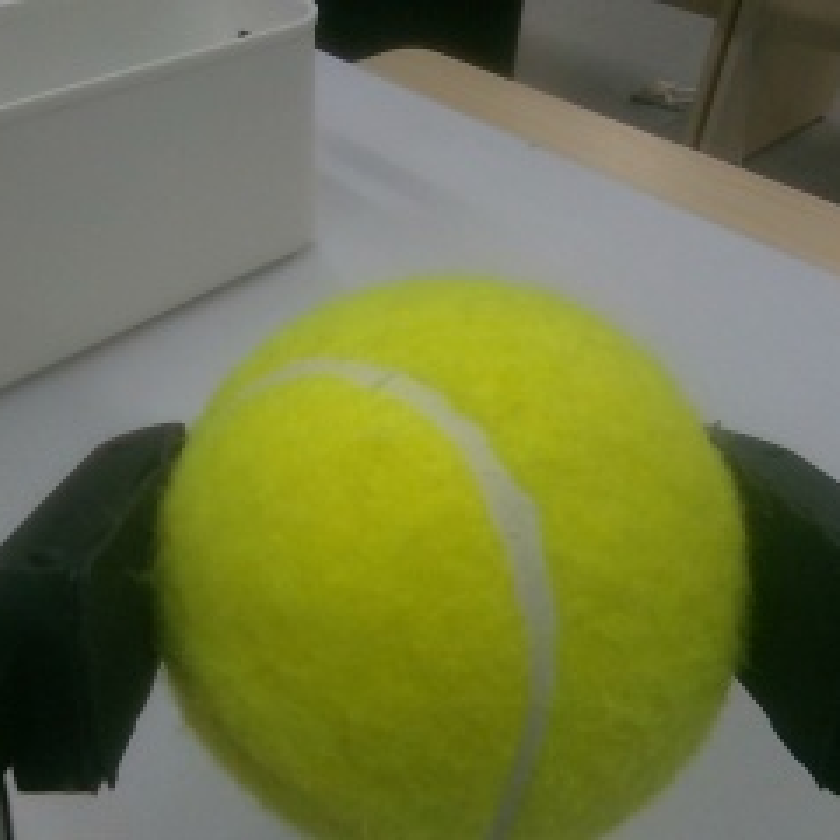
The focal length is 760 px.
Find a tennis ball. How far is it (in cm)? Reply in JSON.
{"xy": [453, 579], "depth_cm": 6.5}
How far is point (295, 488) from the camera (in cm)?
6.9
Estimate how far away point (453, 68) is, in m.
0.535
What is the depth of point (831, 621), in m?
0.071
